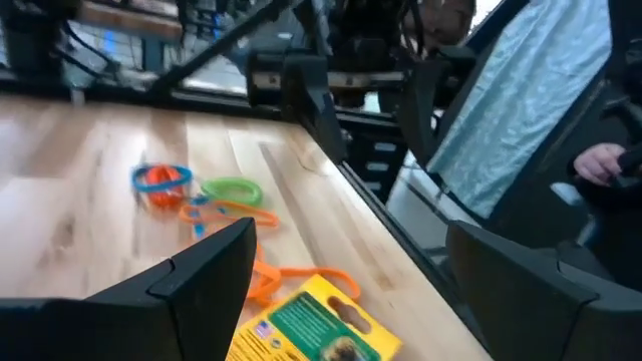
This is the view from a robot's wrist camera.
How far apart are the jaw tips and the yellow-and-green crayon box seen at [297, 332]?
0.106 meters
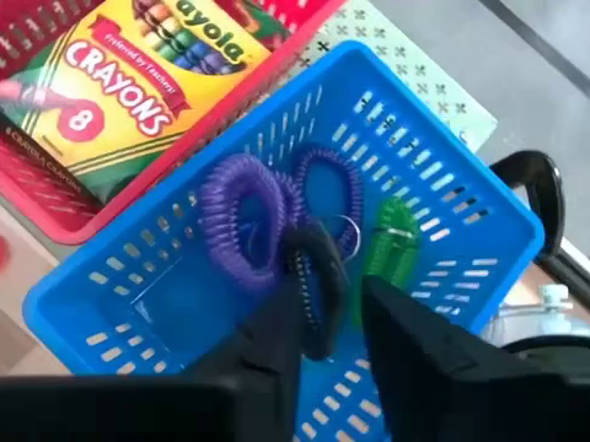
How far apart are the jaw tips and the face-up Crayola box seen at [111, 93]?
0.126 meters
